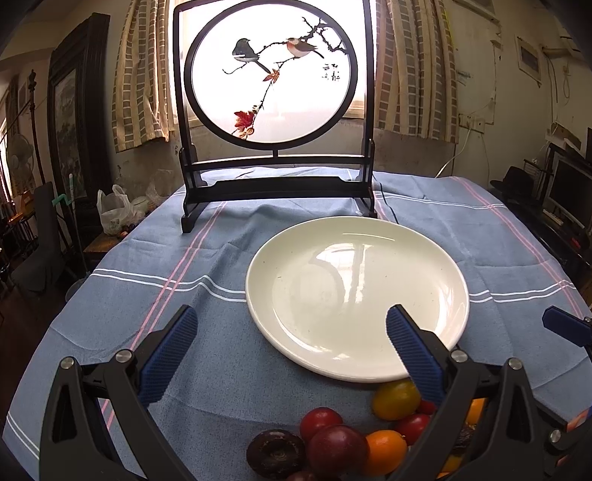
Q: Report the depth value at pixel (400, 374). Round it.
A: Around 14 cm.
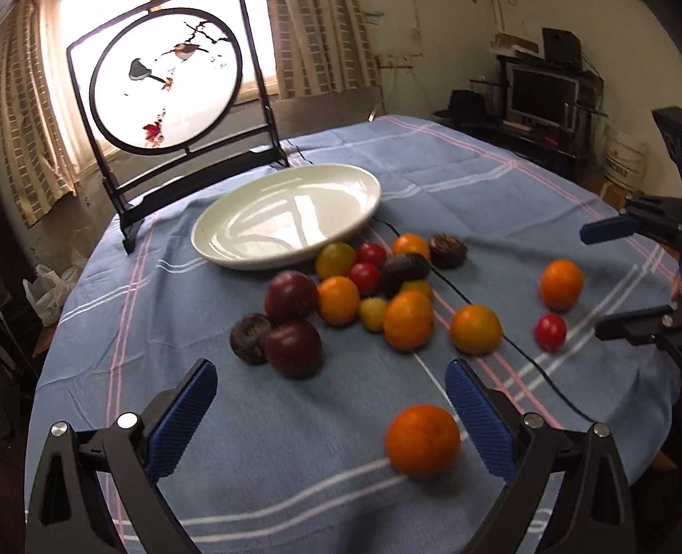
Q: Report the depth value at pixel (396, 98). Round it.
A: Around 117 cm.
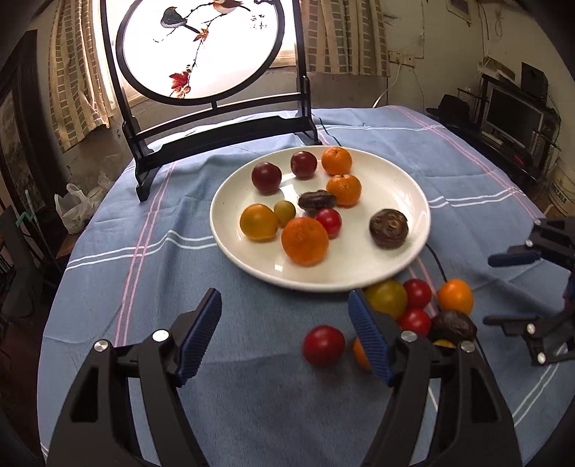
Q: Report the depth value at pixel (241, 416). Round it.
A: Around 12 cm.
